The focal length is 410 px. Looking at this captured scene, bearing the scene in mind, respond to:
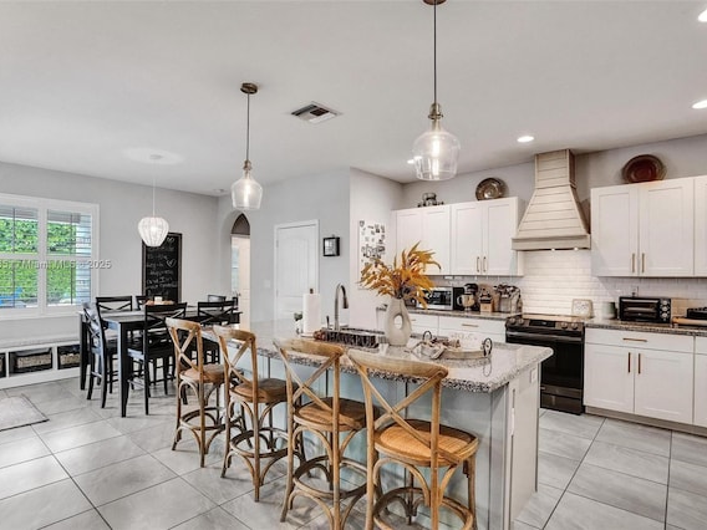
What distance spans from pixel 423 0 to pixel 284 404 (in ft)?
8.80

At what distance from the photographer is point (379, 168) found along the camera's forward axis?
5.25m

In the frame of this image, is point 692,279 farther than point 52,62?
Yes

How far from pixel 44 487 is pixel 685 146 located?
19.5 ft

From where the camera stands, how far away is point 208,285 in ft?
23.5

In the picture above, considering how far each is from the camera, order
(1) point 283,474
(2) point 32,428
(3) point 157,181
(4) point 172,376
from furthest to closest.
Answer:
(3) point 157,181
(4) point 172,376
(2) point 32,428
(1) point 283,474

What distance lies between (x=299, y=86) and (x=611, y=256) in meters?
3.42

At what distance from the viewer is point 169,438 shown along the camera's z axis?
3.34 m

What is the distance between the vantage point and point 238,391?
2632mm

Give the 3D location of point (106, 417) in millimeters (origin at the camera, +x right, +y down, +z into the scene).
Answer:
(-2304, 1422, 3801)

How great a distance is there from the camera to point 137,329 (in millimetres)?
4039

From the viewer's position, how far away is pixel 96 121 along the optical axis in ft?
11.8

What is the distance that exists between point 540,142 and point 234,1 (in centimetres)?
328

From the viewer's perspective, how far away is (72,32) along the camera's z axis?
227cm

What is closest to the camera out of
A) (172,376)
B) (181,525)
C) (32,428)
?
(181,525)

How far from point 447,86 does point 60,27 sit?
2.38m

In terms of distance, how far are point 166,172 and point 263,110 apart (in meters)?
2.77

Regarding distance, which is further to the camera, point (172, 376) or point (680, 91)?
point (172, 376)

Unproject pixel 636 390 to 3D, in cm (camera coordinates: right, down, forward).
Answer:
(255, 113, 372)

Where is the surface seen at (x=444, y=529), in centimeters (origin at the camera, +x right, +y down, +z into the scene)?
(47, 137, 213)

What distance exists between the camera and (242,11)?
6.88ft

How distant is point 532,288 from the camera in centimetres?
490
